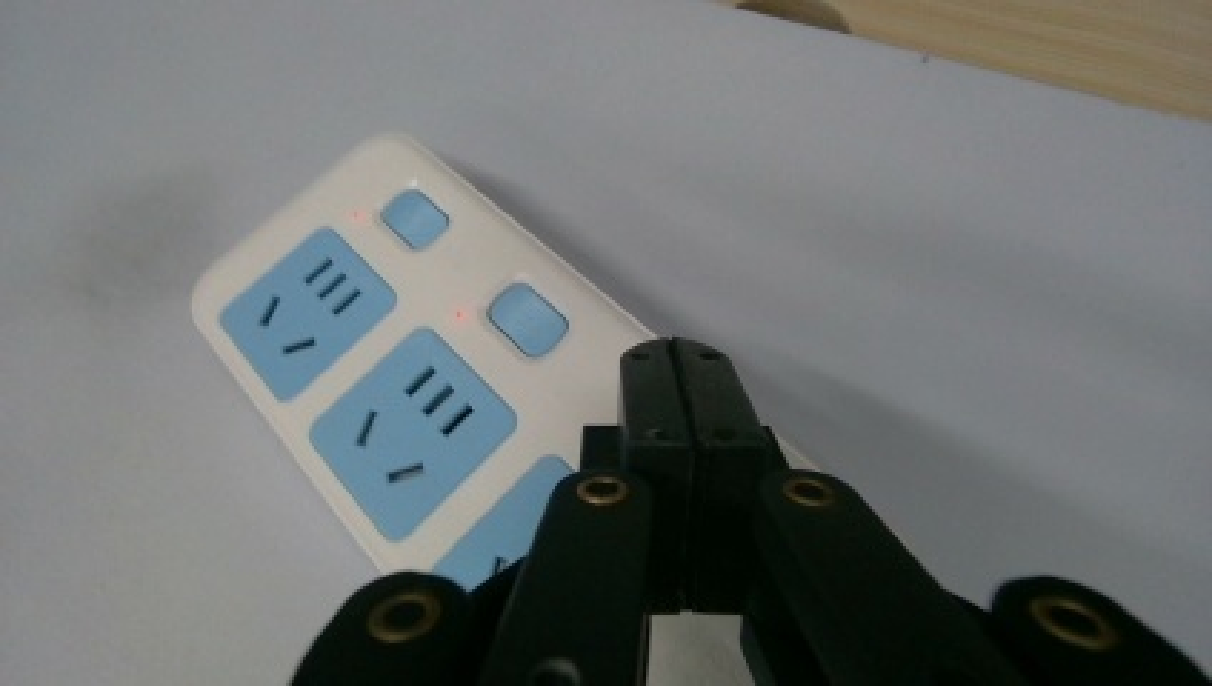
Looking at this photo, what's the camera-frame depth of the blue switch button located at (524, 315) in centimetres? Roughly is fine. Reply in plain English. The camera is 13cm from the blue switch button located at (524, 315).
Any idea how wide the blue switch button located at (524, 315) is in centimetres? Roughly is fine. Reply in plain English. The blue switch button located at (524, 315): about 1cm.
